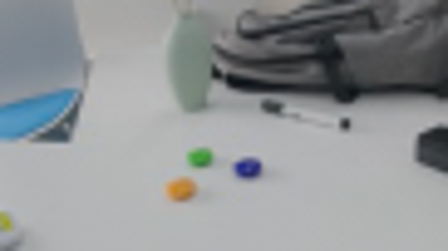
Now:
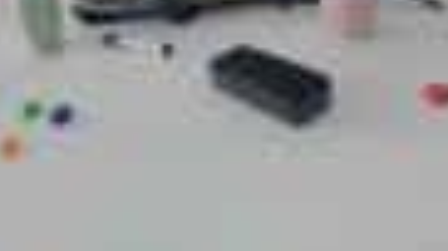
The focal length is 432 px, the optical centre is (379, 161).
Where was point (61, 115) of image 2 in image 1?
[246, 168]
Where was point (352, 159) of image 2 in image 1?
out of view
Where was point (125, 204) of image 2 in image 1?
out of view
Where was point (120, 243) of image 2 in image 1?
out of view
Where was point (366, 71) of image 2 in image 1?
out of view
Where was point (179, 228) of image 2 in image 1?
out of view
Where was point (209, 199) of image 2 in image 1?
out of view
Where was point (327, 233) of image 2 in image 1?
out of view
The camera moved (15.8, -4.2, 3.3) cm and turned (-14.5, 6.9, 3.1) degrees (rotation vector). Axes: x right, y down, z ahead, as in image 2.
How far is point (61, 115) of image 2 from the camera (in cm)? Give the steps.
Match in image 1: (246, 168)
Lens distortion: too large to triangulate
Estimated depth: about 37.2 cm
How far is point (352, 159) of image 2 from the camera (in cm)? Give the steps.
Match in image 1: out of view, so can't triangulate
Estimated depth: about 36.1 cm
